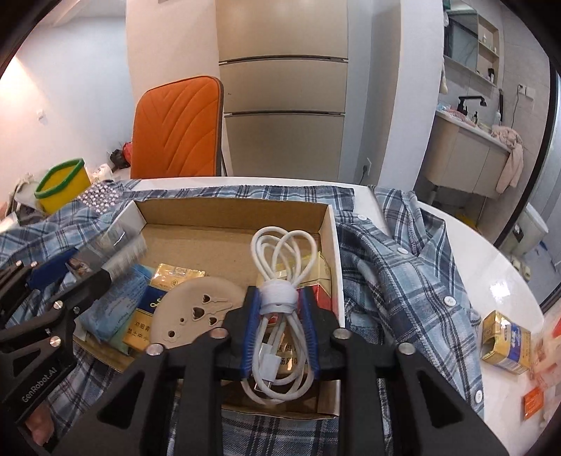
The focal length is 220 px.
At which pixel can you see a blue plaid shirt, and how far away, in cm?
(403, 253), 18.7 cm

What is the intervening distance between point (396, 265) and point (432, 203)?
1.804 metres

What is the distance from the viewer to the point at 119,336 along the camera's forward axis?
0.125 metres

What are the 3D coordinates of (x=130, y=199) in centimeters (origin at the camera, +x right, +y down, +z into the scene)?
(-25.3, -6.3, 29.6)

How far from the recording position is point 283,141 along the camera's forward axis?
89.3 centimetres

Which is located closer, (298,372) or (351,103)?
(298,372)

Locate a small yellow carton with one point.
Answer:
(505, 336)

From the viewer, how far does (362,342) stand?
0.232 feet

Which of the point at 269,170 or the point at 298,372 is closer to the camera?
the point at 298,372

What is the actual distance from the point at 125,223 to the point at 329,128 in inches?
33.78

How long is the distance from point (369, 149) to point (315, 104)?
57.4 centimetres

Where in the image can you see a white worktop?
(491,266)

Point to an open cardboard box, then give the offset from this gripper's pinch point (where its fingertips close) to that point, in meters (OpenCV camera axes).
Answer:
(231,214), offset (-0.054, -0.061, 0.101)

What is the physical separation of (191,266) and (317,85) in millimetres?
839

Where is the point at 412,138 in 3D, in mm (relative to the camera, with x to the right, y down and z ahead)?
(665, -494, 848)

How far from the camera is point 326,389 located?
0.351 ft

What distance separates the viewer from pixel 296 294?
118mm

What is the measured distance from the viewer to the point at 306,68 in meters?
0.650

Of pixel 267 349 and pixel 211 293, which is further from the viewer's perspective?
pixel 211 293

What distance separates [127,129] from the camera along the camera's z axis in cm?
219.6

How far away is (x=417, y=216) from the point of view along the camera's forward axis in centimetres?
23.4

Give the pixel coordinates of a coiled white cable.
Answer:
(280, 309)
